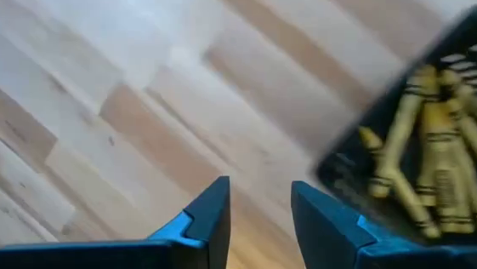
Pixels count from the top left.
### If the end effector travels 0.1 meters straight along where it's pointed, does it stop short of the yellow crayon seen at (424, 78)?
No

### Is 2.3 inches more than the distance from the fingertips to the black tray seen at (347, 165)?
No

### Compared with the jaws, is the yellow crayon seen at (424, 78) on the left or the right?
right

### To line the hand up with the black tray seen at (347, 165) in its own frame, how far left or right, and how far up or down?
Right: 0.058 meters; down: 0.020 meters

